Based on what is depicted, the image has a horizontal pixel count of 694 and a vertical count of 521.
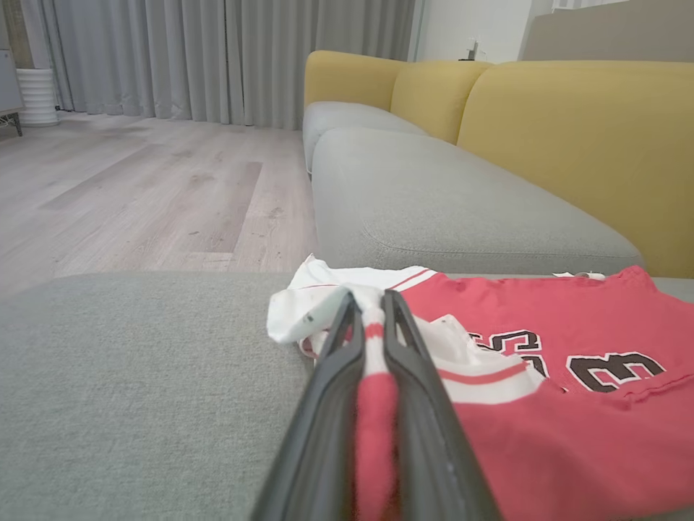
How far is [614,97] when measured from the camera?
747mm

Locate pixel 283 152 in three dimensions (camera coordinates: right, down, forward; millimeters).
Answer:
(-438, -747, 2509)

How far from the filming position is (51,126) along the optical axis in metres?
2.512

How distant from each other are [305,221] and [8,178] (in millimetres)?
1301

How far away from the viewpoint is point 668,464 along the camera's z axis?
0.151m

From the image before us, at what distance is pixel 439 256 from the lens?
1.702 feet

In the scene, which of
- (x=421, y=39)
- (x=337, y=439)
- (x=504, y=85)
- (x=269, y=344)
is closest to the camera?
(x=337, y=439)

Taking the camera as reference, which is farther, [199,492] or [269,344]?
[269,344]

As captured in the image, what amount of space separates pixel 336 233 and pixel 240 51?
3058 millimetres

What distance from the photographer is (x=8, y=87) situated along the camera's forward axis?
6.695 ft

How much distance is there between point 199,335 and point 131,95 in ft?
11.897

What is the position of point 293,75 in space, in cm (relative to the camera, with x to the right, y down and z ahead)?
(-46.5, -163.6, 321.1)

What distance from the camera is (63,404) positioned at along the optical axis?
0.197m

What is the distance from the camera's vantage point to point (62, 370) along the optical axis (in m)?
0.221

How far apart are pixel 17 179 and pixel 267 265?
1301 mm

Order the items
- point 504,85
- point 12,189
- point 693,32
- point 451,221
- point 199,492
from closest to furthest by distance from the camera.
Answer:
point 199,492 < point 451,221 < point 693,32 < point 504,85 < point 12,189

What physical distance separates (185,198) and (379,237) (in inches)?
48.98

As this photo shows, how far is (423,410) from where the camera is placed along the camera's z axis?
0.065 m

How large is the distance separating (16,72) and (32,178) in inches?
41.32

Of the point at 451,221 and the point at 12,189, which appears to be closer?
the point at 451,221

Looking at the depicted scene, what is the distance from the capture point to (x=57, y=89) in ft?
9.831

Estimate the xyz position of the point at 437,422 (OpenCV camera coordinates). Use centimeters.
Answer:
(1.6, 2.9, 6.2)

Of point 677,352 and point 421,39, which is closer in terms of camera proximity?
point 677,352
